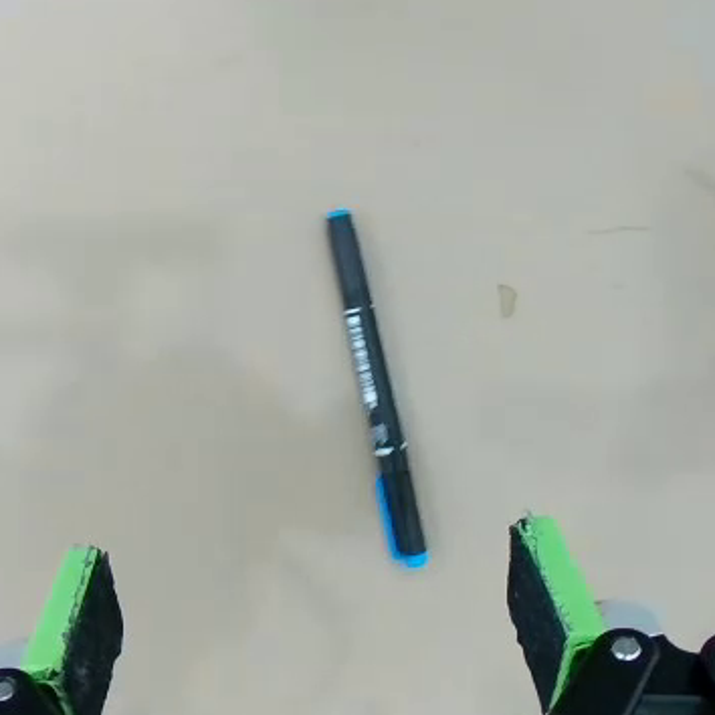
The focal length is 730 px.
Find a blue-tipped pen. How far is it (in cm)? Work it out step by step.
Pixel: (370, 378)
Edges: (338, 210), (411, 566)
Size in the image = √((411 - 338)² + (566 - 210)²) = 363 px
Actual size ≈ 13.2 cm
Distance from the camera = focal length · actual size / size in the image = 730 · 13.2 / 363 = 26.5 cm
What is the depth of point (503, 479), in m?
0.267
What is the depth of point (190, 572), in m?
0.266
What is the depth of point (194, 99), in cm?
26.0
